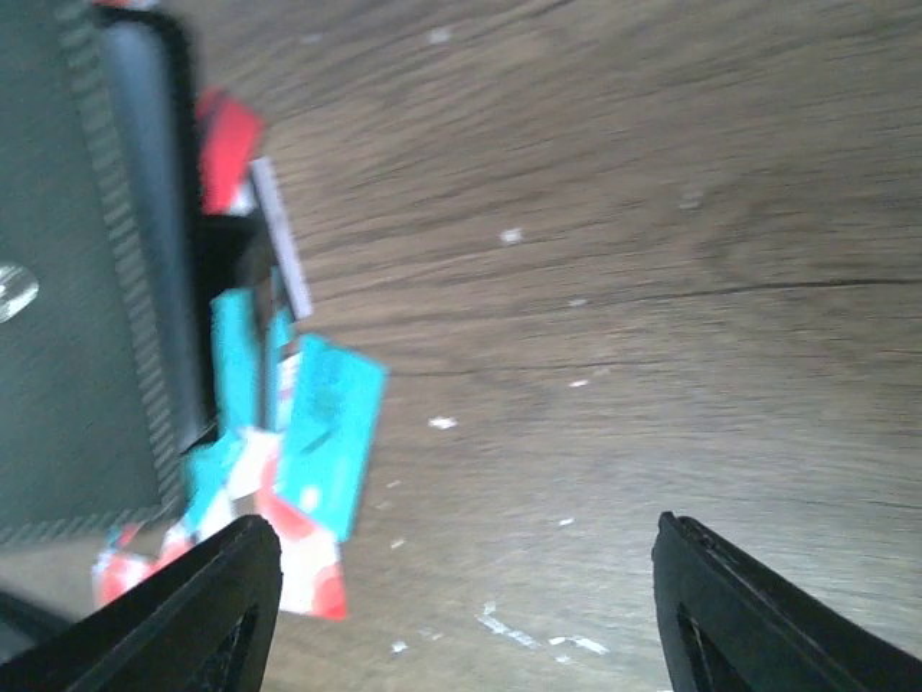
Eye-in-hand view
Question: The teal card at (340, 382): how far in front of the fingers, along the direction the hand points, in inches? Just the number.
Answer: 6.0

Question: Is the gripper lined up with the teal card at (340, 382) to within 1 in? Answer yes or no.
Answer: No

